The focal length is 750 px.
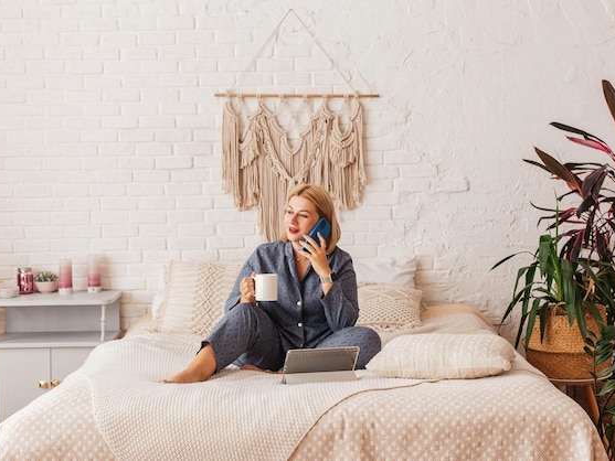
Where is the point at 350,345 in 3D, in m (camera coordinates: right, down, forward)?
(0.15, 0.41, 2.67)

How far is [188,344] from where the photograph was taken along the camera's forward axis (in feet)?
10.2

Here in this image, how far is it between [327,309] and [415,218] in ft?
4.15

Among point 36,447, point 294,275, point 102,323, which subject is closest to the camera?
point 36,447

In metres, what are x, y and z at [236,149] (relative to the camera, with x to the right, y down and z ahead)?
(-0.36, -0.42, 3.84)

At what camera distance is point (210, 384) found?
7.69ft

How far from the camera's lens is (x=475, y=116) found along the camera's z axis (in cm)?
389

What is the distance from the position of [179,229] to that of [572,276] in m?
1.95

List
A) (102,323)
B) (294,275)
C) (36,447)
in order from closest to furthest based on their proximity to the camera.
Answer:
(36,447) → (294,275) → (102,323)

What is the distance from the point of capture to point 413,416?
82.4 inches

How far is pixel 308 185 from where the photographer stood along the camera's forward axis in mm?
2996

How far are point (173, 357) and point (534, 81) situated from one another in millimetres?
2361

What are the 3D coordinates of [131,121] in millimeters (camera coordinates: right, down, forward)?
(-910, -564, 3853)

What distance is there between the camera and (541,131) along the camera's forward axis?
3.88 meters

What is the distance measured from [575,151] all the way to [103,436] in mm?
2850

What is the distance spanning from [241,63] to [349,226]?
1019 millimetres

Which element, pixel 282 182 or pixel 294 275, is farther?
pixel 282 182

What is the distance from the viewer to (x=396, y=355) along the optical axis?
2.41 m

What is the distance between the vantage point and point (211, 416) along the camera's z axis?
6.84ft

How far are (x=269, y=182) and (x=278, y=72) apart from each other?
1.89 feet

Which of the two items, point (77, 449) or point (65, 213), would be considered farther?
point (65, 213)

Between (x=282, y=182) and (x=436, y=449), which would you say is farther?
(x=282, y=182)

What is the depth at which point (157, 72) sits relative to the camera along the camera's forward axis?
12.6 ft
